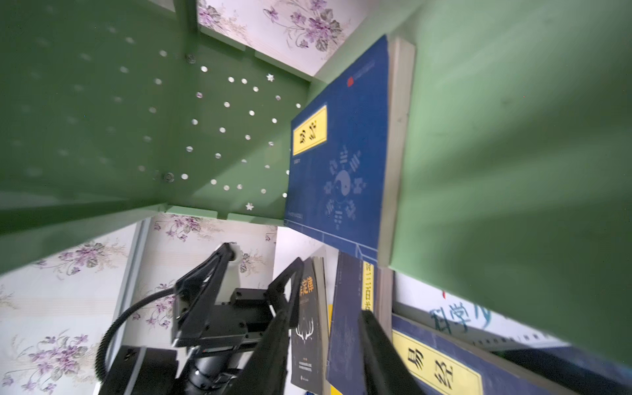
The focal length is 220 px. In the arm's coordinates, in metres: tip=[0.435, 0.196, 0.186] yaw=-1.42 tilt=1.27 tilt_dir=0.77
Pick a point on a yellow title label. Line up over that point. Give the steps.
Yellow title label: at (444, 373)
Spot straight below the gripper: (317, 322)
Error right in the picture ≈ -0.064 m (measured parallel to the ground, though from here the point appears right of the landing spot)
Error up in the picture ≈ -0.048 m
Picture right, in the arm's axes = (cos(yaw), sin(yaw)) = (cos(-1.42), sin(-1.42)) = (0.150, -0.989)
Picture up, in the arm's axes = (-sin(yaw), cos(yaw)) = (0.989, 0.150)
Move = error right × picture right + error up × picture up = -0.064 × (0.150, -0.989) + (-0.048) × (0.989, 0.150) = (-0.057, 0.056) m
New position = tip + move = (0.435, 0.196) + (-0.057, 0.056) = (0.378, 0.252) m
Length of the move = √((-0.057)² + 0.056²) = 0.080 m
Lined up before moving (within 0.02 m)? 0.080 ≥ 0.02, so no
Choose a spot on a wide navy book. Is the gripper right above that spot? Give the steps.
Wide navy book: at (341, 125)
Spot straight below the gripper: (317, 322)
Error right in the picture ≈ -0.022 m (measured parallel to the ground, though from here the point appears right of the landing spot)
Error up in the picture ≈ 0.130 m
Picture right, in the arm's axes = (cos(yaw), sin(yaw)) = (cos(-1.42), sin(-1.42)) = (0.150, -0.989)
Picture up, in the arm's axes = (-sin(yaw), cos(yaw)) = (0.989, 0.150)
Move = error right × picture right + error up × picture up = -0.022 × (0.150, -0.989) + 0.130 × (0.989, 0.150) = (0.125, 0.041) m
New position = tip + move = (0.435, 0.196) + (0.125, 0.041) = (0.560, 0.237) m
Length of the move = √(0.125² + 0.041²) = 0.132 m
Lined up (within 0.02 m)? 0.132 ≥ 0.02, so no
